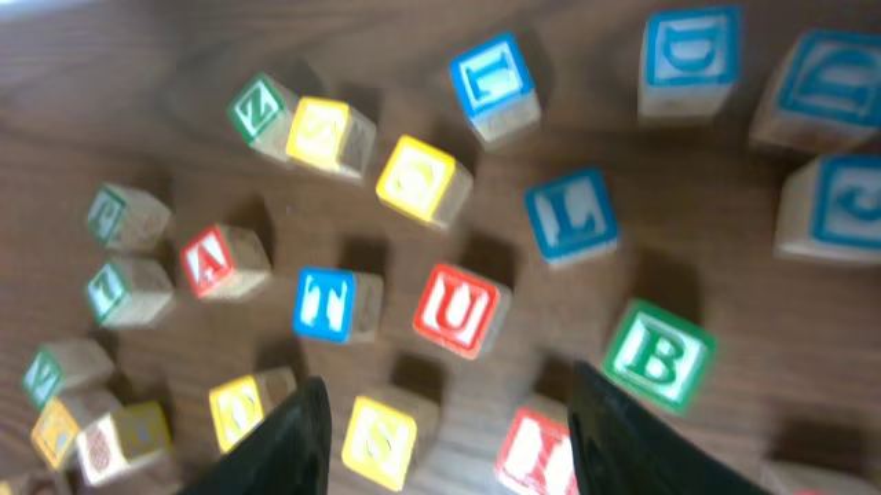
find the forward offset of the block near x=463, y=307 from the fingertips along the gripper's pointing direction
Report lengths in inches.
Roughly 3 in.
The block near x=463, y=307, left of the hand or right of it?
Pretty sure it's right.
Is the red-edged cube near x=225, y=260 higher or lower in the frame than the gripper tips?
In the frame, the red-edged cube near x=225, y=260 appears higher than the gripper tips.
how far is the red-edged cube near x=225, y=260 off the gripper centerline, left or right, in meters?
My estimate is 0.11 m left.
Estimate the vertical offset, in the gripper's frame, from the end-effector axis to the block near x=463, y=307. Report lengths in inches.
Move the gripper 1 in down.
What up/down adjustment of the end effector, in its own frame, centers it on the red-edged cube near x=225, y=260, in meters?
Shift 0.03 m down.
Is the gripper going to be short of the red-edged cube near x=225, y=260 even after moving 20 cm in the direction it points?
no
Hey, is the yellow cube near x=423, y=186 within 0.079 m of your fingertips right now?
no
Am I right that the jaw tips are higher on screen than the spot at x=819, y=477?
Yes.
